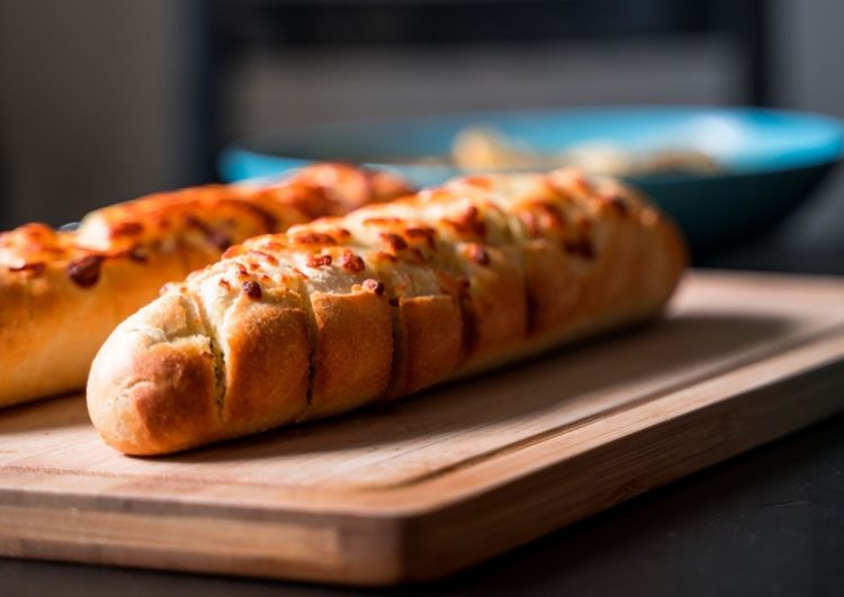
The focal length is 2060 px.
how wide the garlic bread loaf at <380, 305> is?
about 2.4 inches
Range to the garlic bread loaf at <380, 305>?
about 26.4 inches
